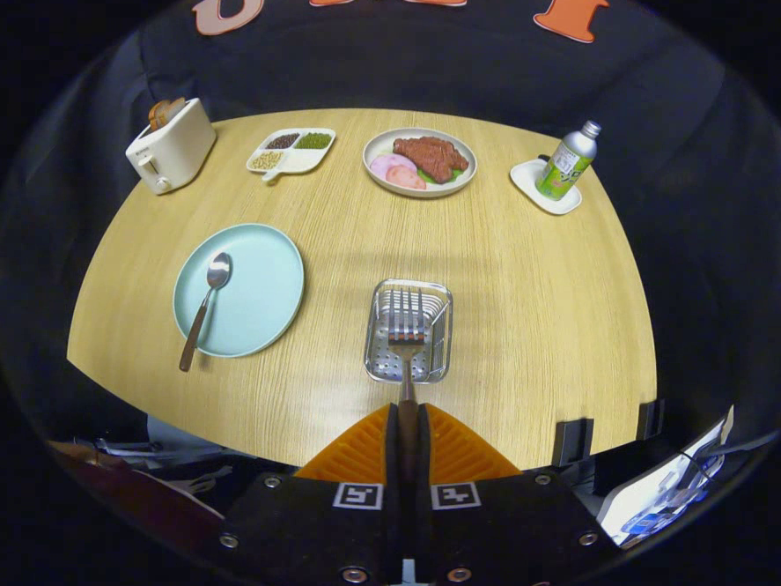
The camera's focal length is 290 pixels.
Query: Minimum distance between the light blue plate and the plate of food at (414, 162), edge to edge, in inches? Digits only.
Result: 7.1
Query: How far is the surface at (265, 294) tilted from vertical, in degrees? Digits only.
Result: 87
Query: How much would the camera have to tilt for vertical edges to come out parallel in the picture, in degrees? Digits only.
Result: 68
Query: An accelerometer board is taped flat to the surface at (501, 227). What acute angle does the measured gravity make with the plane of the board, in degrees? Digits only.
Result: 90
